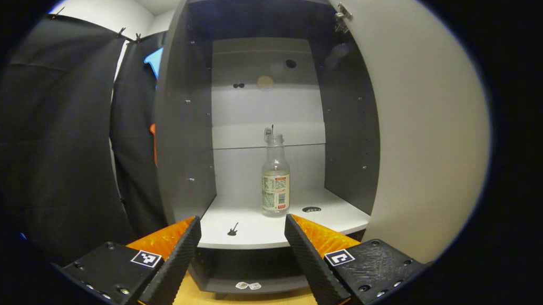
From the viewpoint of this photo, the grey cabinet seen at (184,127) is 27 centimeters away.
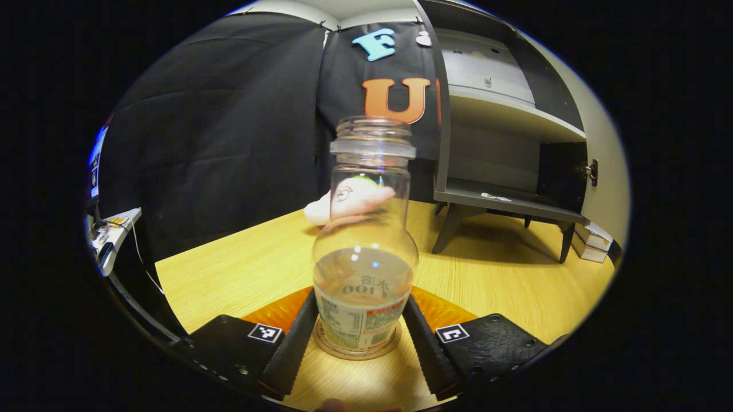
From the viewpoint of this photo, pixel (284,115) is 66 centimeters away.
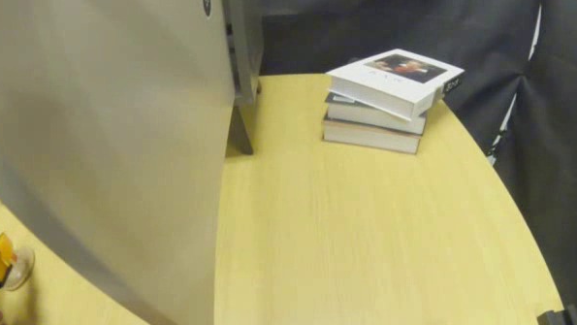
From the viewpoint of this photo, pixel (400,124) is 41 centimeters away.
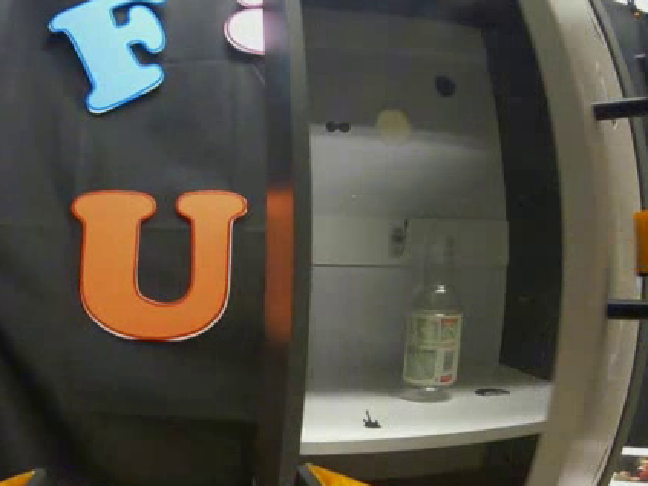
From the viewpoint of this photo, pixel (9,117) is 79 centimeters away.
